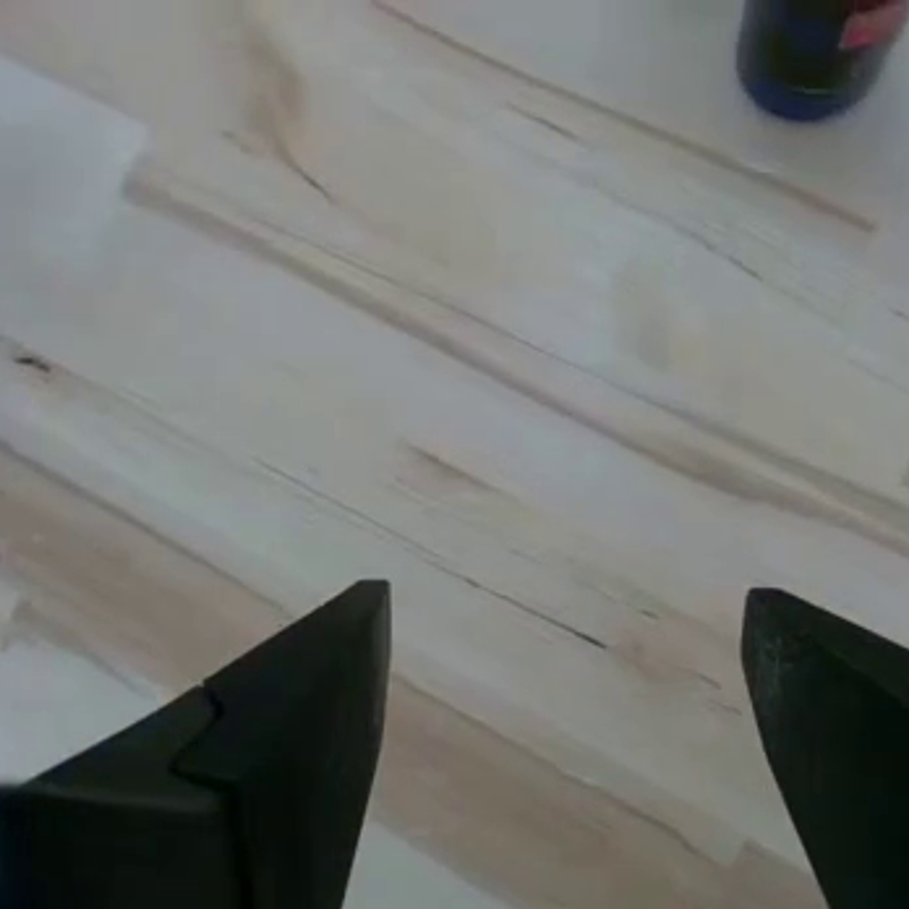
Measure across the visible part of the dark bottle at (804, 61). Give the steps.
True span ~ 3.4 cm
Endpoints: (735, 61), (884, 61)
Apparent span = 884 - 735 = 149 px
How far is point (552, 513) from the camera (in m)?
0.207
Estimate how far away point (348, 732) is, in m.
0.086
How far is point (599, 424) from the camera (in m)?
0.206
